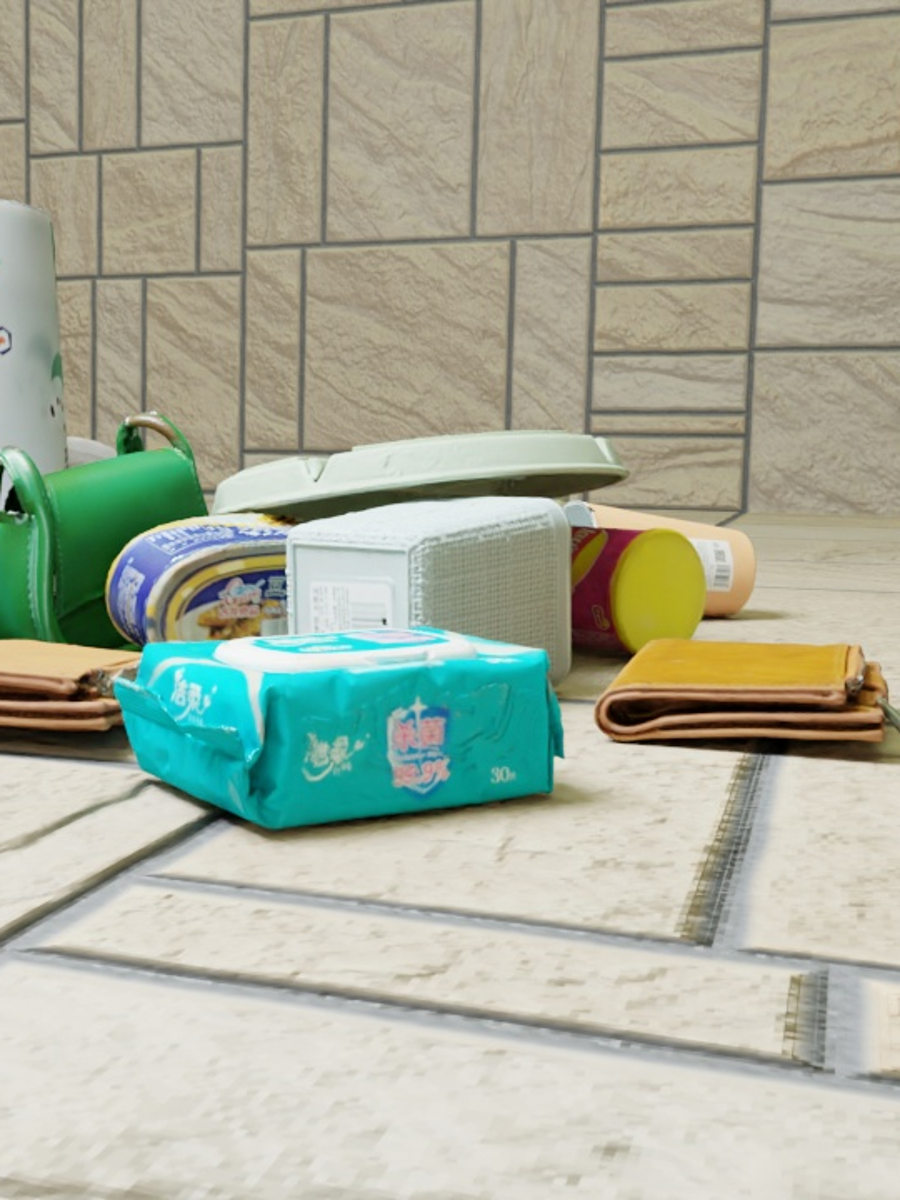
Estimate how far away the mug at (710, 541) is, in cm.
102.2
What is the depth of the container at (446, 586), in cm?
69.7
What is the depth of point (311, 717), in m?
0.482
